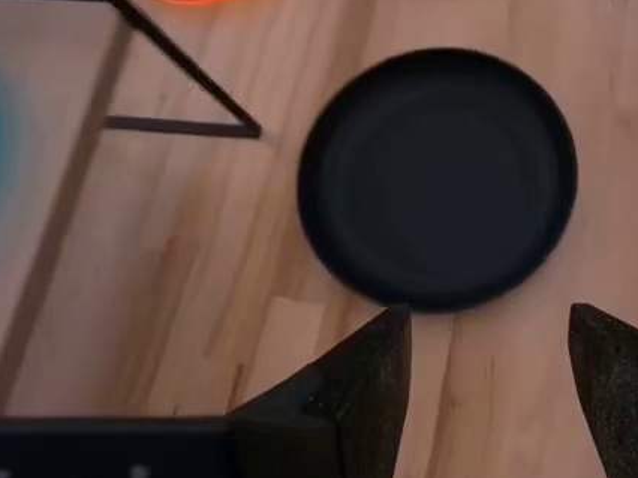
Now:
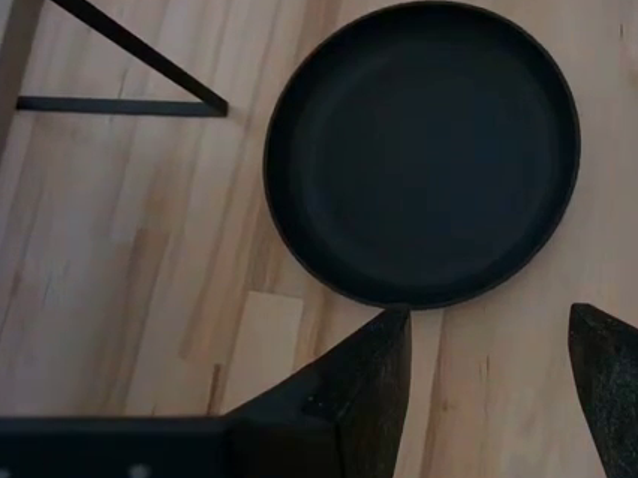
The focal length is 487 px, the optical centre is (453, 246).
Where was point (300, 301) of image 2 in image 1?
[322, 307]
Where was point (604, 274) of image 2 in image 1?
[596, 289]
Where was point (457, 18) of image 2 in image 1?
[472, 64]
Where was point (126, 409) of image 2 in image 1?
[147, 407]
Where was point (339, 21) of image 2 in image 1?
[365, 61]
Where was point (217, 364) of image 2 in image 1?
[240, 364]
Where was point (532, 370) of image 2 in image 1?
[533, 372]
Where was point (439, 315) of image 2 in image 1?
[449, 320]
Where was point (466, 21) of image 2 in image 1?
[480, 67]
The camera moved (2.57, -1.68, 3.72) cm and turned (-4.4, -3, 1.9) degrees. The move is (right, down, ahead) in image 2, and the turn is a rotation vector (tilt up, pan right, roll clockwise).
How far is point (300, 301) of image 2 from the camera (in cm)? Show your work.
Match in image 1: (322, 307)
Lens distortion: small
Without the rotation = (322, 307) rotated by (4.4, 3, -1.9) degrees = (351, 273)
Disparity in x = 351 - 300 = 51 px
Pixels from centre = 351 - 453 = -102 px
Depth = (focal length * move right - pixels from centre * move ahead) / disparity = (487 * 2.57 - (-102) * 3.72) / 51 = (1251.59 - (-379.44)) / 51 = 1631.03 / 51 = 32.0 cm
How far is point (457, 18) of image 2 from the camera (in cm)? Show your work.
Match in image 1: (472, 64)
Lens distortion: small
Without the rotation = (472, 64) rotated by (4.4, 3, -1.9) degrees = (492, 18)
Disparity in x = 492 - 457 = 35 px
Pixels from centre = 492 - 453 = 39 px
Depth = (focal length * move right - pixels from centre * move ahead) / disparity = (487 * 2.57 - 39 * 3.72) / 35 = (1251.59 - 145.08) / 35 = 1106.51 / 35 = 31.6 cm
